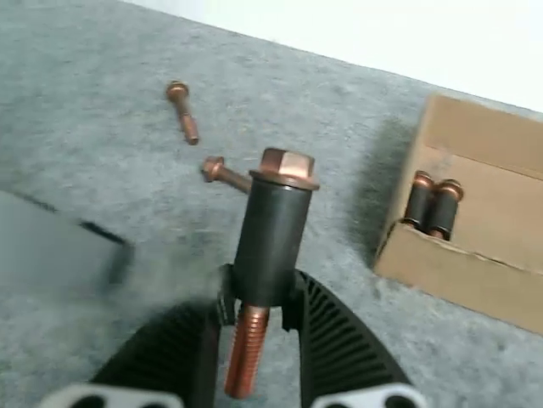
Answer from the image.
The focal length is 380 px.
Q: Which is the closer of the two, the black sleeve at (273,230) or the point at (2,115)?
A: black sleeve at (273,230)
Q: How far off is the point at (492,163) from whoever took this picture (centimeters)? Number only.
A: 32.0
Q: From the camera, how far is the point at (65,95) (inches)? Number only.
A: 13.2
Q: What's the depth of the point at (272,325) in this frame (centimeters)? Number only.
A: 20.2
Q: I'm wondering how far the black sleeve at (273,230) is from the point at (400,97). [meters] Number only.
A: 0.329
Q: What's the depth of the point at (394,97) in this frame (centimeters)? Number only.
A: 38.9
